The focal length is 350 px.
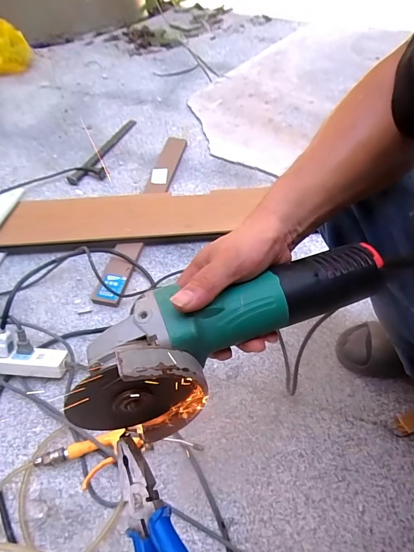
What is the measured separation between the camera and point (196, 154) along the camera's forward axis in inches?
44.30

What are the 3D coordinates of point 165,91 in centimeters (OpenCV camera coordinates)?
(-15.5, -68.1, 138.8)

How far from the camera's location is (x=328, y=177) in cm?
33.7

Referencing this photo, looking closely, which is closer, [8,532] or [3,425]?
[8,532]

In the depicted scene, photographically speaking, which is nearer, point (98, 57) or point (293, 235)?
point (293, 235)

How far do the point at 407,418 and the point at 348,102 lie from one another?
0.53 meters

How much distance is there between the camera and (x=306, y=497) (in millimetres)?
533

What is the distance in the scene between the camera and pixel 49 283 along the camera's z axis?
838 millimetres

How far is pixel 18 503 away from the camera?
55.9cm

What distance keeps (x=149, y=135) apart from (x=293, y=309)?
1.05m

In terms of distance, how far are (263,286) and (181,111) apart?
1132mm

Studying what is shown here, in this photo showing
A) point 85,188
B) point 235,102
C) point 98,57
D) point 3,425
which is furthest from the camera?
point 98,57

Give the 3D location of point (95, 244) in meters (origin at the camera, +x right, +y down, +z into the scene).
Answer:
(-0.271, -0.073, 0.868)

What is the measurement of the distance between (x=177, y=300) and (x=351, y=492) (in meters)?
0.51

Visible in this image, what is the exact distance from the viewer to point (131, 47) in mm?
1637

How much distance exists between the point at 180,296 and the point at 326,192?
179 millimetres

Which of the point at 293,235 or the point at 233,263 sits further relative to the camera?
the point at 293,235

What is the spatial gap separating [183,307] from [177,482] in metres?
0.45

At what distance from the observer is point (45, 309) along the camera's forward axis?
79.0 cm

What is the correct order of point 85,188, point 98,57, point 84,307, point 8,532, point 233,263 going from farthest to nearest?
point 98,57 → point 85,188 → point 84,307 → point 8,532 → point 233,263

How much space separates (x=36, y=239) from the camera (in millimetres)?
855

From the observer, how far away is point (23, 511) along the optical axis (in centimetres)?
54.7

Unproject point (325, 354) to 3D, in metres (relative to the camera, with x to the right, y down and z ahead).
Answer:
(0.242, 0.161, 0.684)
